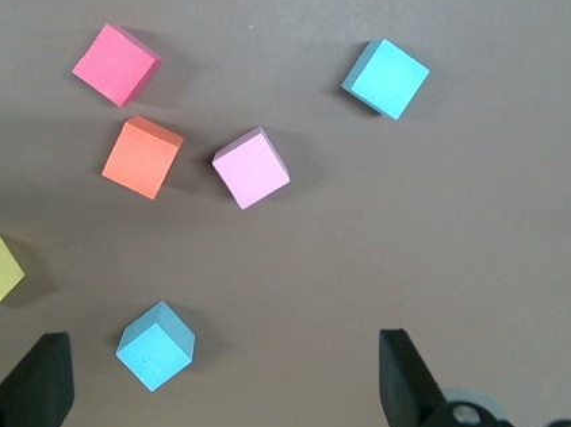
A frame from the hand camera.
If each half of the frame held a separate inventory, which half's inventory, left or right, would contain the orange block @ (145, 150)?
Answer:
left
Counting pixel columns from the left edge, does the pink block @ (118, 64) come before the middle column?
Answer:
yes
With a gradient filter shading the lower part of the frame, which of the orange block @ (145, 150) or the pink block @ (118, 64) receives heavier shading?
Answer:
the orange block
